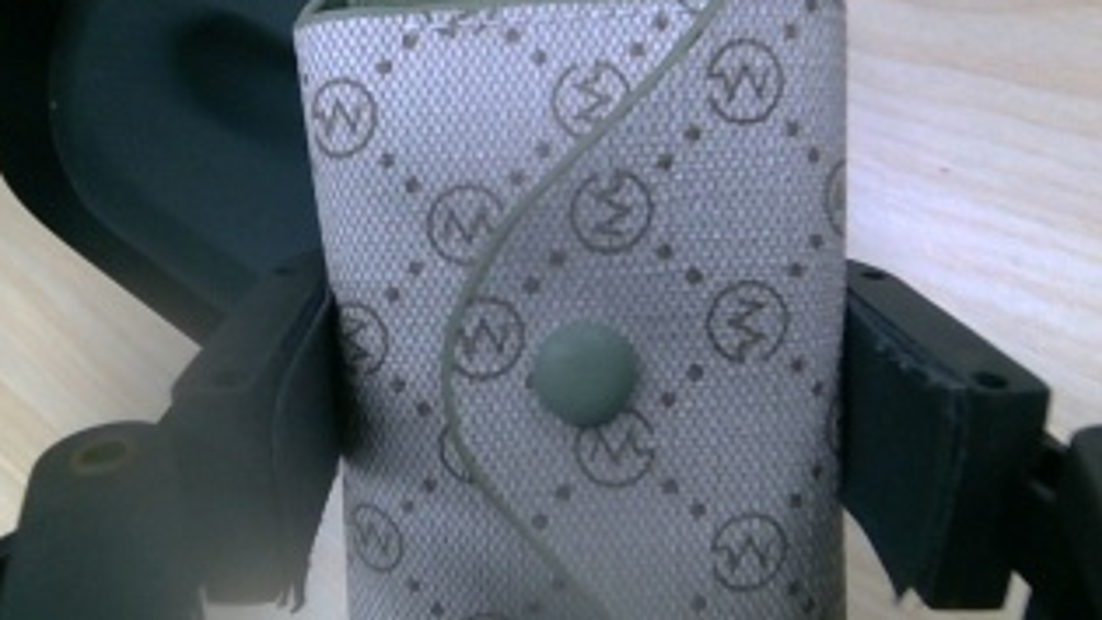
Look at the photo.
Q1. width of the green snap button located at (582, 376)? I need it in cm.
A1. 1.0 centimetres

Q2. What's the range from the camera to the green snap button located at (582, 376)? I need it in cm.
A2. 7.7 centimetres

